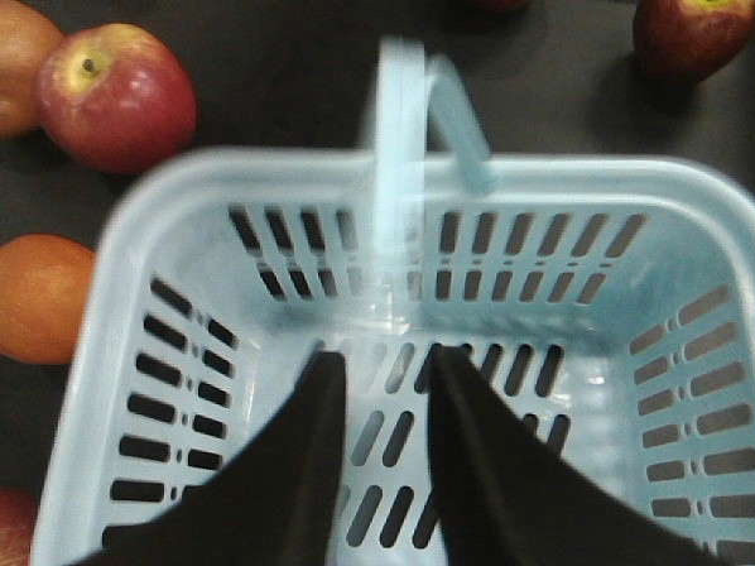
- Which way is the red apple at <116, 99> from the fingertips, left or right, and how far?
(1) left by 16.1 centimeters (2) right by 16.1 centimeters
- (1)
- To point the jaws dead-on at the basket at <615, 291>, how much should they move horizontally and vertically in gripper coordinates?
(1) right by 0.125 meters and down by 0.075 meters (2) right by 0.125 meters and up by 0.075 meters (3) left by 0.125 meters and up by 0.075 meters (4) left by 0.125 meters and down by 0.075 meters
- (1)
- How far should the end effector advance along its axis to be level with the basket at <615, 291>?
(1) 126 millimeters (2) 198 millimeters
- (2)
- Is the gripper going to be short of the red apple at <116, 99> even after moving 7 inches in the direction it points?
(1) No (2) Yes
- (2)
